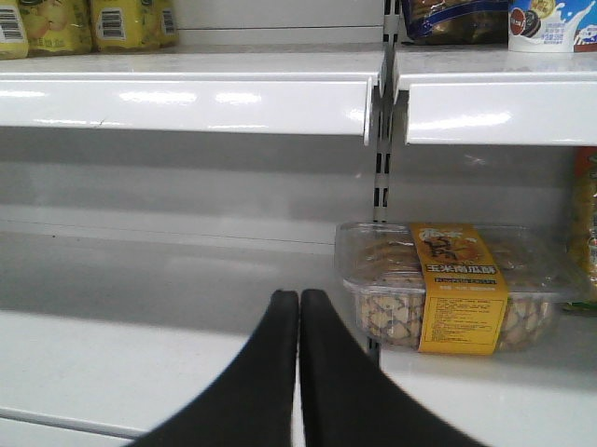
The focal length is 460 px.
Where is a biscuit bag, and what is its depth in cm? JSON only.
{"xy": [57, 23], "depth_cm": 43.9}
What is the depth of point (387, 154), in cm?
61.7
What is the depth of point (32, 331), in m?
0.537
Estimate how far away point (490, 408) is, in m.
0.414
